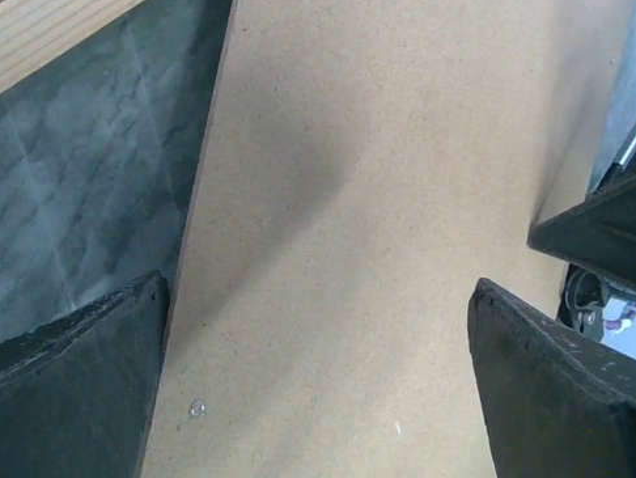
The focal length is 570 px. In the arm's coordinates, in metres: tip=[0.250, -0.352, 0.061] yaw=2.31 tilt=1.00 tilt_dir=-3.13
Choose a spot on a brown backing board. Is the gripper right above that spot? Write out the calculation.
Brown backing board: at (431, 20)
Where the gripper would land: (255, 264)
Offset right in the picture ≈ 0.080 m
Offset up in the picture ≈ 0.077 m
Picture right, in the arm's axes = (cos(yaw), sin(yaw)) = (cos(2.31), sin(2.31)) = (-0.674, 0.739)
Picture up, in the arm's axes = (-sin(yaw), cos(yaw)) = (-0.739, -0.674)
Move = offset right × picture right + offset up × picture up = 0.080 × (-0.674, 0.739) + 0.077 × (-0.739, -0.674) = (-0.111, 0.007) m
New position = tip + move = (0.250, -0.352) + (-0.111, 0.007) = (0.139, -0.345) m
Length of the move = √((-0.111)² + 0.007²) = 0.111 m
Lined up (within 0.02 m)? 0.111 ≥ 0.02, so no
